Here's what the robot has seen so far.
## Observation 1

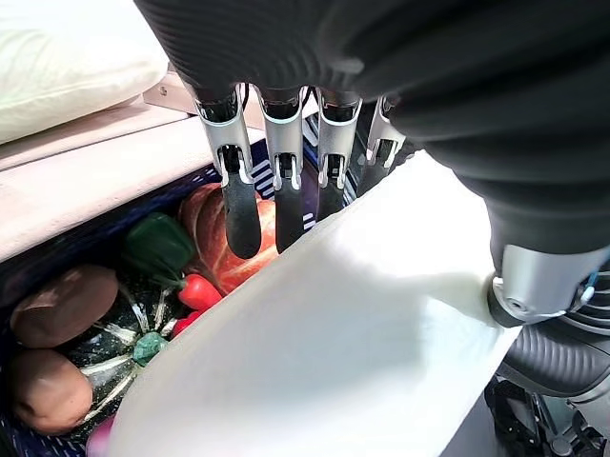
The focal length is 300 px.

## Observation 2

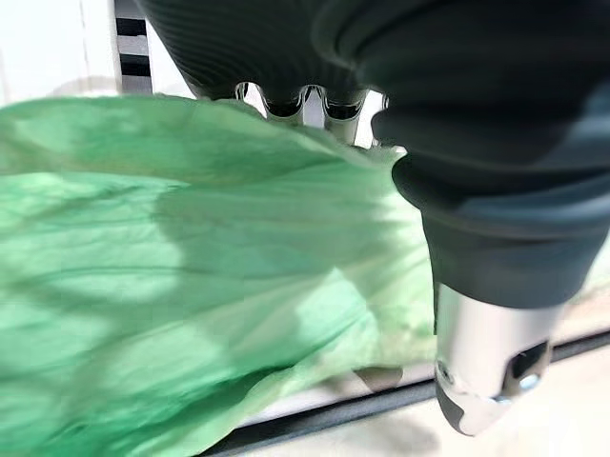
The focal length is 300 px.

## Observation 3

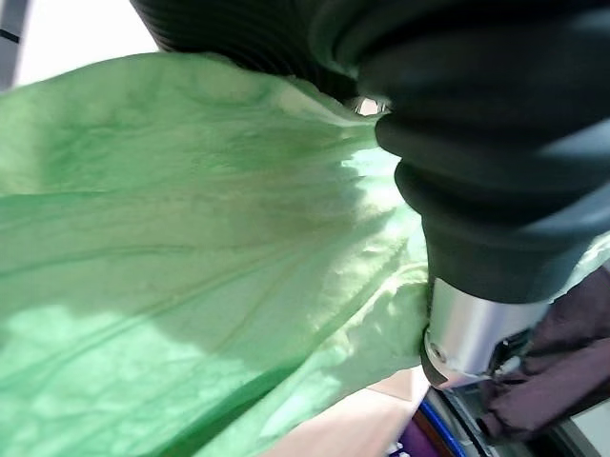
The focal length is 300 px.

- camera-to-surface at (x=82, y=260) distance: 9.8 cm
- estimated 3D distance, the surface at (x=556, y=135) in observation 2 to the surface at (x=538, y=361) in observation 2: 5.3 cm
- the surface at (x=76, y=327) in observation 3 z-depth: 9.2 cm
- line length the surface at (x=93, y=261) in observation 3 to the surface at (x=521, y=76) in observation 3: 11.9 cm
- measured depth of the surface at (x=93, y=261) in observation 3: 9.8 cm
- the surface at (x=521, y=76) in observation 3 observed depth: 4.0 cm
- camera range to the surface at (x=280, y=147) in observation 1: 13.5 cm
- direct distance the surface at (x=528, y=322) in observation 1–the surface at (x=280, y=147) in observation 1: 11.6 cm
